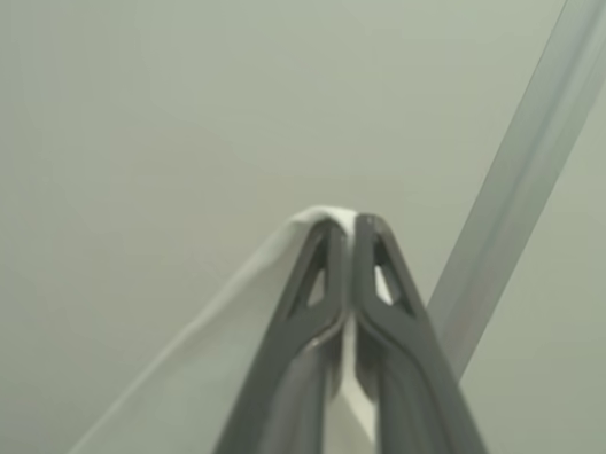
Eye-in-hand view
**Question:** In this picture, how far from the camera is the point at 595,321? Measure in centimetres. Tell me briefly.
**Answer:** From the lens, the point at 595,321 is about 59.7 cm away.

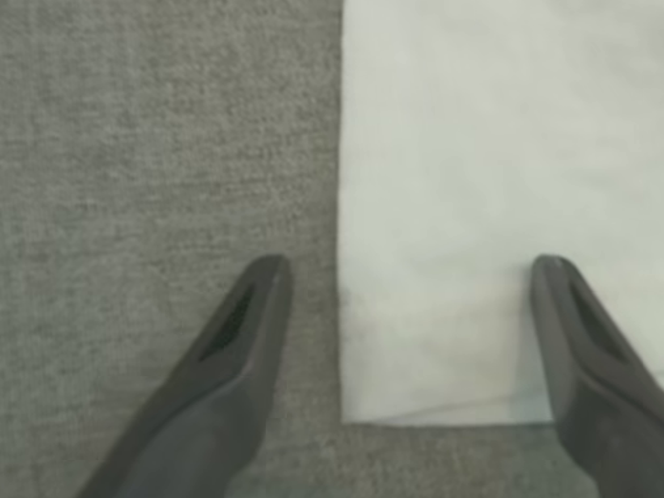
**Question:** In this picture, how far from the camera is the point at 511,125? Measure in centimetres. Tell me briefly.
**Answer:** From the lens, the point at 511,125 is about 10.3 cm away.

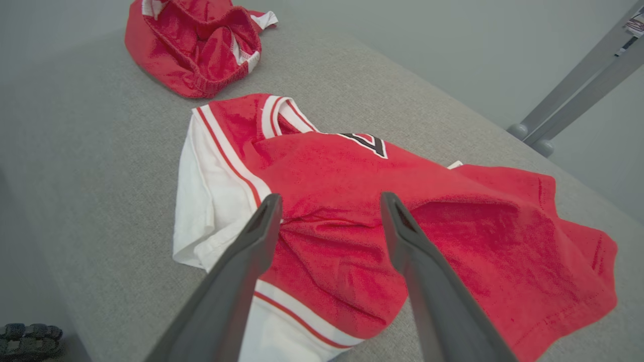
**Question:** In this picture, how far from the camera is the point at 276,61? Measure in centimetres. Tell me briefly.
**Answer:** From the lens, the point at 276,61 is about 34.5 cm away.

